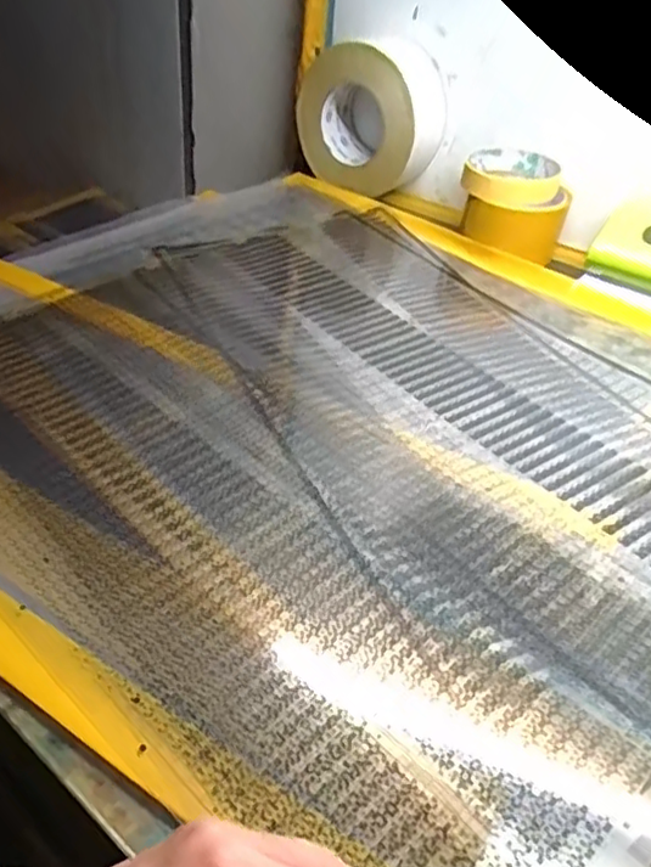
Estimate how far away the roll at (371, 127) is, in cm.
70.2
